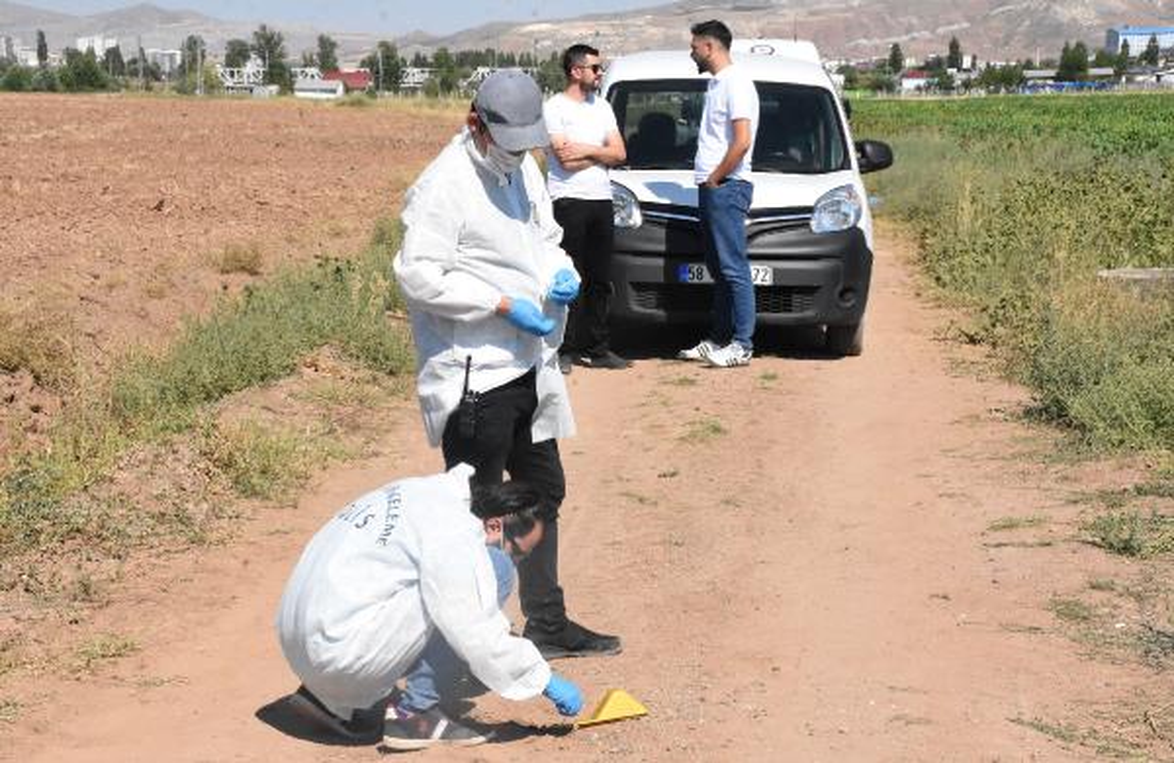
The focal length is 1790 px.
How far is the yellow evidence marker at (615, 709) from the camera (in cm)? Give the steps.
Edges: (573, 725), (648, 710)
True size parallel to the image plane ~ 23.9 cm
Size in pixels = sqrt((648 - 573)**2 + (725 - 710)**2) = 76 px
Depth = focal length * true size / size in pixels = 1790 * 23.9 / 76 = 562.9 cm
